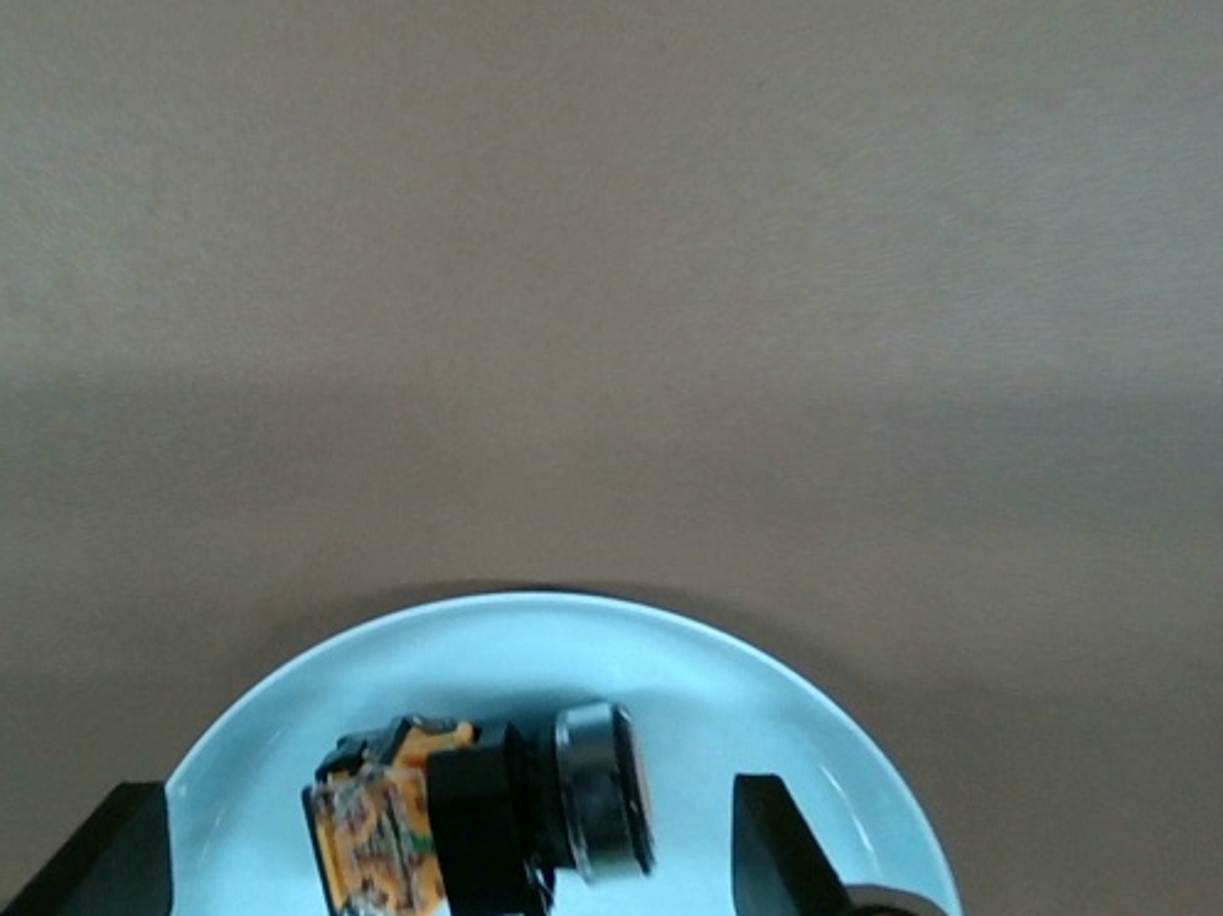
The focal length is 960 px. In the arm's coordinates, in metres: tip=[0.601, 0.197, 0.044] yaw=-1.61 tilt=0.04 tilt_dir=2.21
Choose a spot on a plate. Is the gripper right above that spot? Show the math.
Plate: at (803, 735)
Where the gripper would land: (478, 689)
Error right in the picture ≈ 0.070 m
Error up in the picture ≈ -0.009 m
Picture right, in the arm's axes = (cos(yaw), sin(yaw)) = (cos(-1.61), sin(-1.61)) = (-0.039, -0.999)
Picture up, in the arm's axes = (-sin(yaw), cos(yaw)) = (0.999, -0.039)
Move = error right * picture right + error up * picture up = 0.070 * (-0.039, -0.999) + (-0.009) * (0.999, -0.039) = (-0.012, -0.070) m
Goal = tip + move = (0.601, 0.197) + (-0.012, -0.070) = (0.589, 0.127) m
Distance to move = sqrt((-0.012)^2 + (-0.070)^2) = 0.071 m
Lined up (within 0.02 m)? 0.071 >= 0.02, so no
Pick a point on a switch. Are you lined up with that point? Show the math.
Switch: at (473, 818)
Where the gripper would land: (478, 689)
Error right in the picture ≈ 0.001 m
Error up in the picture ≈ -0.015 m
Picture right, in the arm's axes = (cos(yaw), sin(yaw)) = (cos(-1.61), sin(-1.61)) = (-0.039, -0.999)
Picture up, in the arm's axes = (-sin(yaw), cos(yaw)) = (0.999, -0.039)
Move = error right * picture right + error up * picture up = 0.001 * (-0.039, -0.999) + (-0.015) * (0.999, -0.039) = (-0.015, 0.000) m
Goal = tip + move = (0.601, 0.197) + (-0.015, 0.000) = (0.586, 0.197) m
Distance to move = sqrt((-0.015)^2 + 0.000^2) = 0.015 m
Lined up (within 0.02 m)? 0.015 < 0.02, so yes
